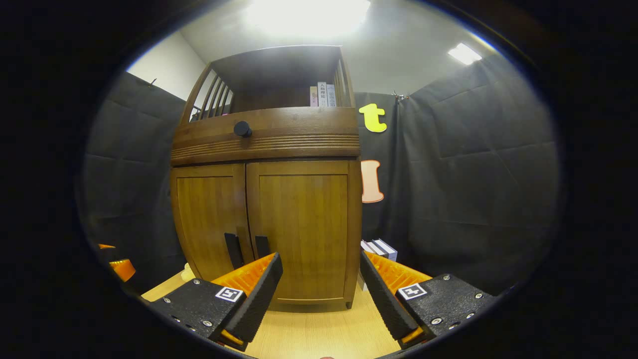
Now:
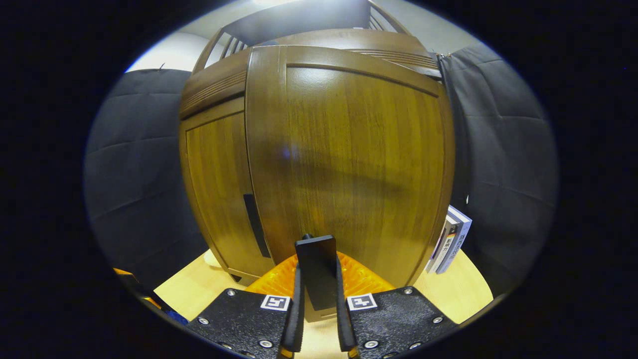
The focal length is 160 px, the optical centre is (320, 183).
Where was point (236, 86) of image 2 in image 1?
[217, 154]
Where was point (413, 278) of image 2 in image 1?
[348, 294]
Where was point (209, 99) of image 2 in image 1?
[197, 158]
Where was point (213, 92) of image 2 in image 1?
[200, 152]
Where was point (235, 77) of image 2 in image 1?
[216, 145]
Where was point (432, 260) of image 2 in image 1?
hidden
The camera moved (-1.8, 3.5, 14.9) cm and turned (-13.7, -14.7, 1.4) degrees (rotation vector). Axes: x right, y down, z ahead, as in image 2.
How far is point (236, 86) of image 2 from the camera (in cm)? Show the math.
Match in image 1: (217, 154)
Lens distortion: too large to triangulate
Depth by eye ≈ 19.8 cm
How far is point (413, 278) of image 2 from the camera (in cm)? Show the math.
Match in image 1: (348, 294)
Lens distortion: too large to triangulate
Depth by eye ≈ 25.4 cm
